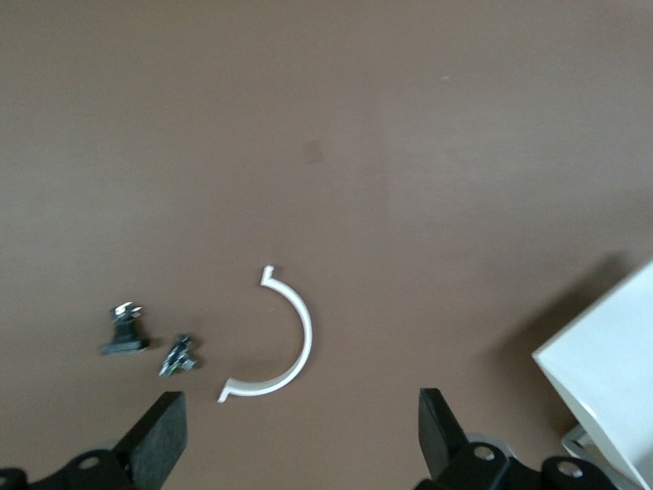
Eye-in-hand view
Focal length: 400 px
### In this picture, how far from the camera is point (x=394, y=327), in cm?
approx. 56.3 centimeters

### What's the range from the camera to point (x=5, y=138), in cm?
approx. 50.7 centimeters

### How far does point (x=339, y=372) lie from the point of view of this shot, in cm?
approx. 56.0 centimeters

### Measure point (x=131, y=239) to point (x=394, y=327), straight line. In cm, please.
approx. 38.0 centimeters

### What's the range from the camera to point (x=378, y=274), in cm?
approx. 55.7 centimeters

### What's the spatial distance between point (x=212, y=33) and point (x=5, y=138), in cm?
approx. 30.0 centimeters

